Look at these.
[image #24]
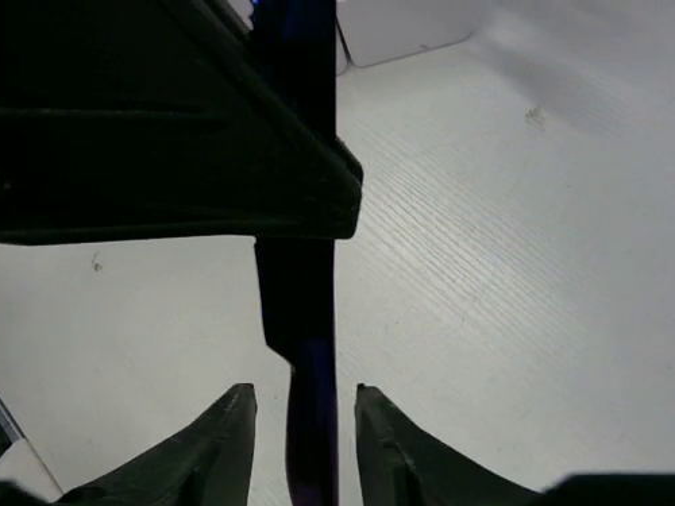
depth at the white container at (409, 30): 0.375 m.
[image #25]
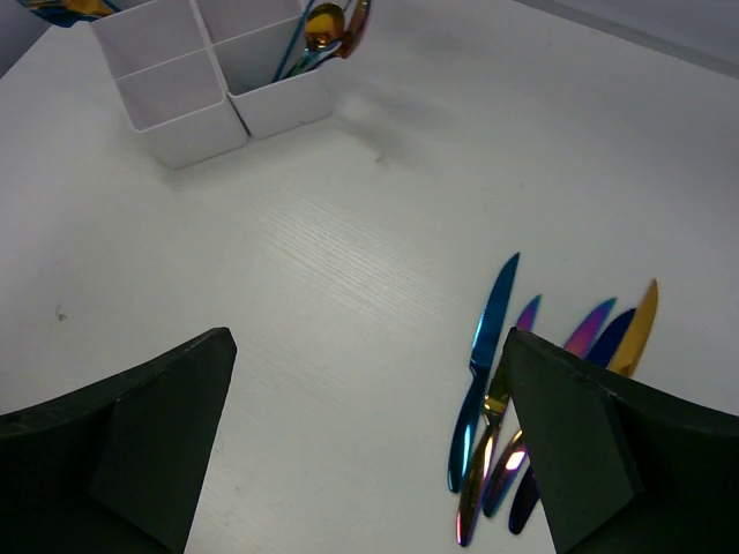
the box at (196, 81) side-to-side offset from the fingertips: 0.169 m to the left.
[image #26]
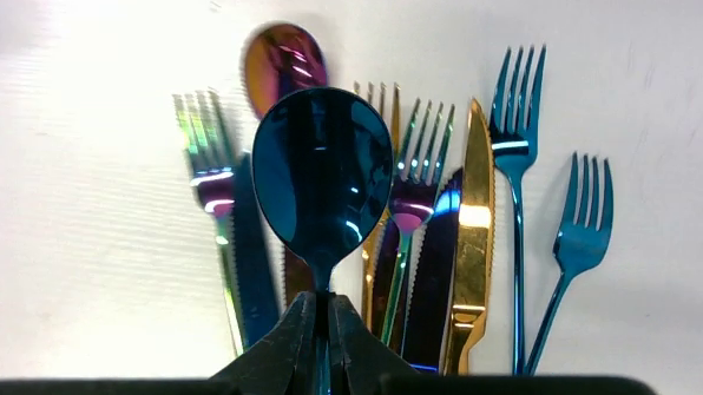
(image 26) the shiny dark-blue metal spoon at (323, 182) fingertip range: 0.039 m.
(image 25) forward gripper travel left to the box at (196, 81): 0.354 m.
